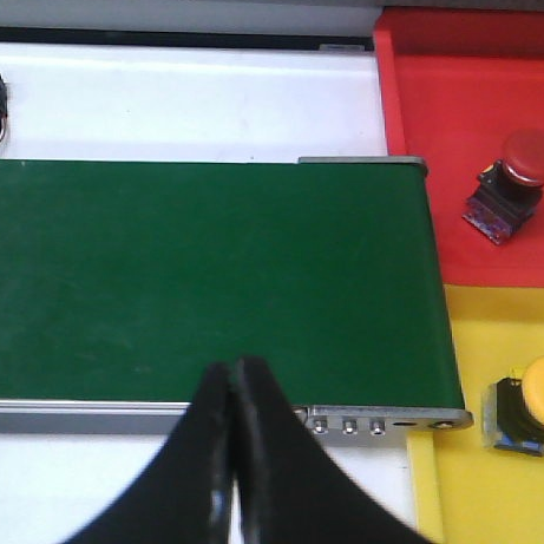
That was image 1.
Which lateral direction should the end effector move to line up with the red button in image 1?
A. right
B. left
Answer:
A
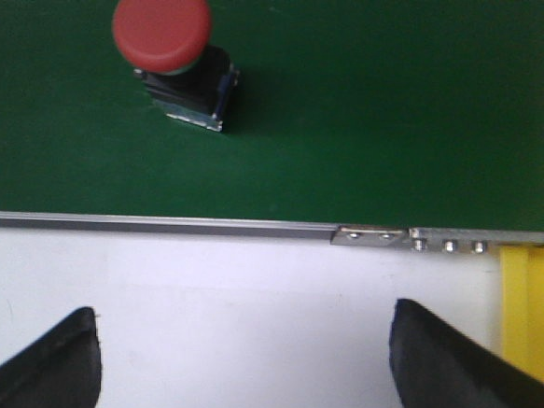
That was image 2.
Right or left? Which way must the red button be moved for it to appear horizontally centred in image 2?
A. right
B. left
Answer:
A
